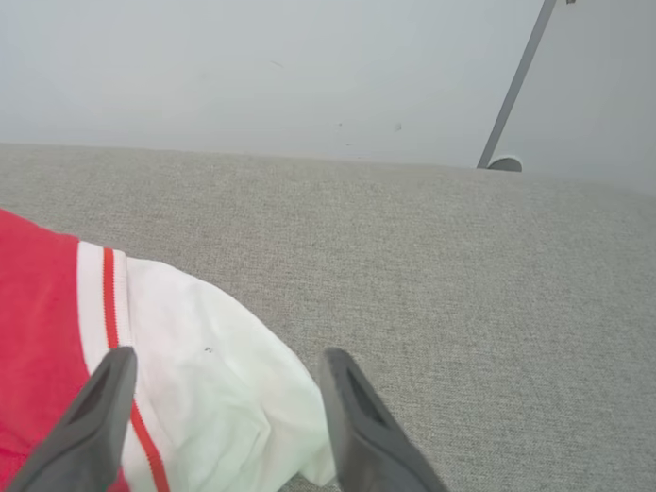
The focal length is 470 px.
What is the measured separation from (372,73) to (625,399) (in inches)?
15.67

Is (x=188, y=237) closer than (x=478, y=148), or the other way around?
(x=188, y=237)

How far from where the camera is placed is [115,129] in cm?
54.0

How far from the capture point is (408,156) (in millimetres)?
595

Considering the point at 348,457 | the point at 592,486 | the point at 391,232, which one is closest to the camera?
the point at 348,457

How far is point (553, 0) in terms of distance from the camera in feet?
1.805

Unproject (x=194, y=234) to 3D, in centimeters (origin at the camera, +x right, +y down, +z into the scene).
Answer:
(-8.1, -0.8, 28.2)

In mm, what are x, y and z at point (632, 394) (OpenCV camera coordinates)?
(145, 72, 245)

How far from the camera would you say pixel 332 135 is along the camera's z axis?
572 mm

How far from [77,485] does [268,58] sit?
1.662 feet

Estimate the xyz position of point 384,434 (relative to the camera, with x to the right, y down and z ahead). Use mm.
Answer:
(10, 33, 81)

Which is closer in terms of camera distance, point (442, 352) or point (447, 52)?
point (442, 352)

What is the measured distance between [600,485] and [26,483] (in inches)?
8.76

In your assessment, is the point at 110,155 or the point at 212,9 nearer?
the point at 110,155

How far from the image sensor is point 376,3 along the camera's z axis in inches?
19.42

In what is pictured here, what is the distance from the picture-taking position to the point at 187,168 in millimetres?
361

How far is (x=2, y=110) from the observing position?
510mm

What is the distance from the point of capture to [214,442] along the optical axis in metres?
0.123

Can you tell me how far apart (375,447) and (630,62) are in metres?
0.661

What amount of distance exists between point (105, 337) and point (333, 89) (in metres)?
0.459

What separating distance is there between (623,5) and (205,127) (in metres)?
0.454

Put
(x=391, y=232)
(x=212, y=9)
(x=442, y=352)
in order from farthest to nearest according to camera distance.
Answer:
(x=212, y=9) → (x=391, y=232) → (x=442, y=352)

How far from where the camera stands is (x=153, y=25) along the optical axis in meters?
0.481
